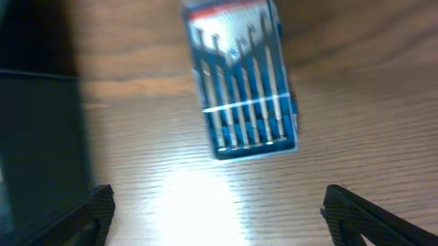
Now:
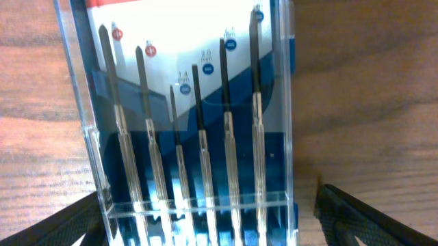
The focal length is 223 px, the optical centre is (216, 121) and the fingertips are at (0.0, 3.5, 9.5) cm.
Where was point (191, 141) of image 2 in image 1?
[239, 74]
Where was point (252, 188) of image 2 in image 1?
[267, 91]
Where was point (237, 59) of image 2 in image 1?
[257, 35]
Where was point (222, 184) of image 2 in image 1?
[255, 93]
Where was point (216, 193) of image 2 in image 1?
[252, 97]
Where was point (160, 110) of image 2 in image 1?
[224, 64]
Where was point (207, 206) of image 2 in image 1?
[248, 101]
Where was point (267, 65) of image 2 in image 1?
[268, 35]
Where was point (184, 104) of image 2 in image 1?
[234, 60]
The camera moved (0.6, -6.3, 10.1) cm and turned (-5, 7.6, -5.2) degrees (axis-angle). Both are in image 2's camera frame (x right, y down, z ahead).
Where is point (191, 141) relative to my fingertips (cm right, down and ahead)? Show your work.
Same point in image 1: (239, 74)
Lens distortion: small
Corrected for the turn = (239, 74) rotated by (5, -7.6, 5.2) degrees = (215, 55)
Parallax in y = 55 - 141 = -86 px
Pixels from centre = 55 - 121 = -66 px
Depth = (focal length * move down - pixels from centre * move ahead) / parallax = (223 * (-6.3) - (-66) * 10.1) / (-86) = (-1404.9 - (-666.6)) / (-86) = -738.3 / (-86) = 8.6 cm
Right of the camera = (x - centre x) * depth / focal length = (191 - 216) * 8.6 / 223 = -1.0 cm
Down from the camera = (y - centre y) * depth / focal length = (141 - 121) * 8.6 / 223 = 0.8 cm
From the fingertips = (right, down, depth) - fingertips = (-1.0, 0.8, 8.6) - (0.0, 3.5, 9.5) = (-1.0, -2.7, -0.9) cm
Between the fingers? no
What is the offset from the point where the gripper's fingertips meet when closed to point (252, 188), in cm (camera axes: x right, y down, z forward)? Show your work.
Same point in image 1: (267, 91)
Lens distortion: small
Corrected for the turn = (267, 91) rotated by (5, -7.6, 5.2) degrees = (241, 75)
Parallax in y = 75 - 188 = -113 px
Pixels from centre = 75 - 121 = -46 px
Depth = (focal length * move down - pixels from centre * move ahead) / parallax = (223 * (-6.3) - (-46) * 10.1) / (-113) = (-1404.9 - (-464.6)) / (-113) = -940.3 / (-113) = 8.3 cm
Right of the camera = (x - centre x) * depth / focal length = (252 - 216) * 8.3 / 223 = 1.3 cm
Down from the camera = (y - centre y) * depth / focal length = (188 - 121) * 8.3 / 223 = 2.5 cm
From the fingertips = (right, down, depth) - fingertips = (1.3, 2.5, 8.3) - (0.0, 3.5, 9.5) = (1.3, -1.0, -1.2) cm
Between the fingers? maybe
